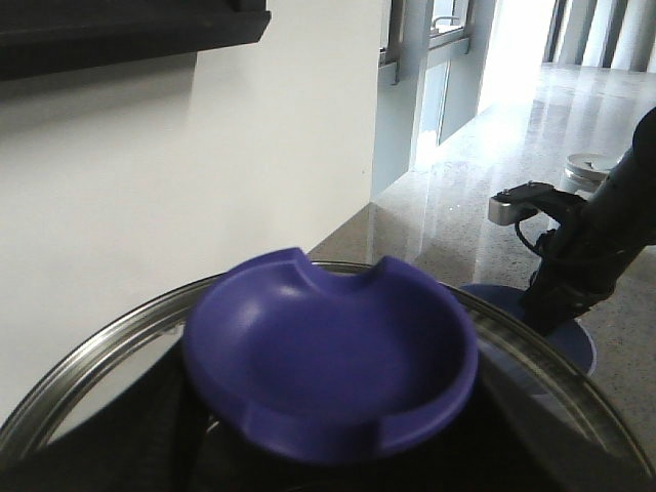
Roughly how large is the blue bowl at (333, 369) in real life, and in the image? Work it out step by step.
Actual size ≈ 5.7 cm
Edges: (183, 345), (475, 371)
Apparent size = √((475 − 183)² + (371 − 345)²) = 293 px
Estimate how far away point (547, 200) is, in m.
0.473
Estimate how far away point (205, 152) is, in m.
0.475
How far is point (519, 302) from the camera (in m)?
0.510
